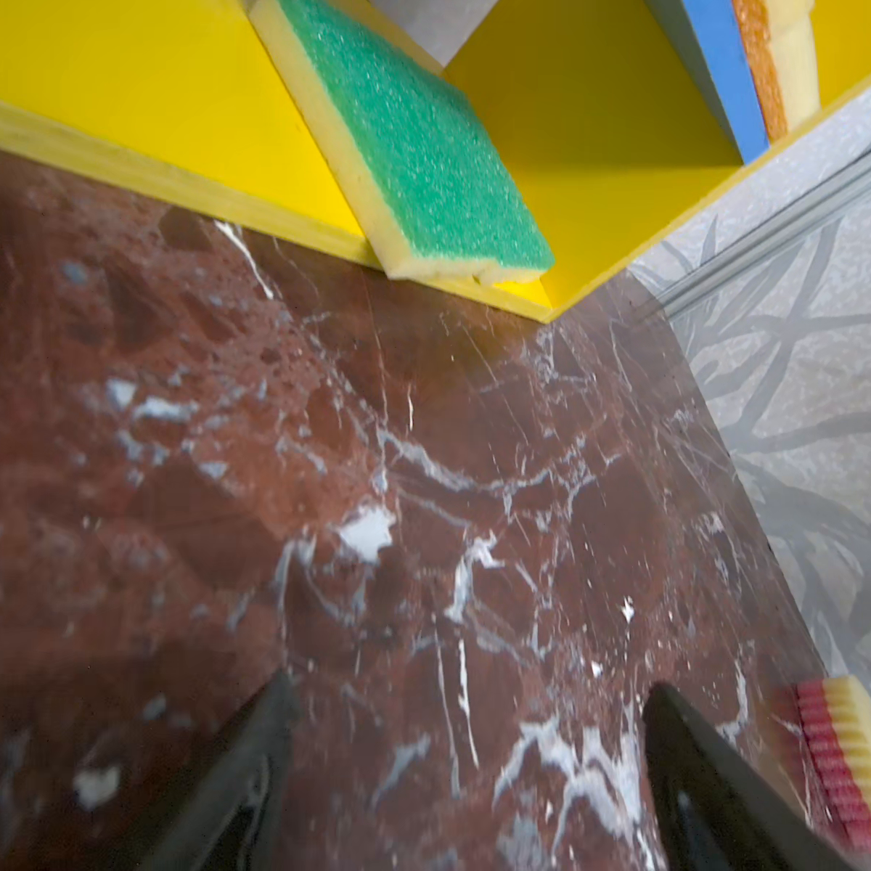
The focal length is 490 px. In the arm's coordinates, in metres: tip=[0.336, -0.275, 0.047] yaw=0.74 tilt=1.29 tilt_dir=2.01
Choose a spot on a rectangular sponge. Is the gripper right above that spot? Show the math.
Rectangular sponge: pixel (432, 194)
Where the gripper would land: (342, 747)
Error right in the picture ≈ -0.015 m, after correcting for the viewing angle (in raw pixels, the point is right of the landing spot)
Error up in the picture ≈ 0.180 m
Picture right, in the arm's axes = (cos(yaw), sin(yaw)) = (cos(0.74), sin(0.74)) = (0.738, 0.674)
Picture up, in the arm's axes = (-sin(yaw), cos(yaw)) = (-0.674, 0.738)
Move = error right × picture right + error up × picture up = -0.015 × (0.738, 0.674) + 0.180 × (-0.674, 0.738) = (-0.132, 0.123) m
New position = tip + move = (0.336, -0.275) + (-0.132, 0.123) = (0.204, -0.152) m
Length of the move = √((-0.132)² + 0.123²) = 0.180 m
Lined up (within 0.02 m)? 0.180 ≥ 0.02, so no
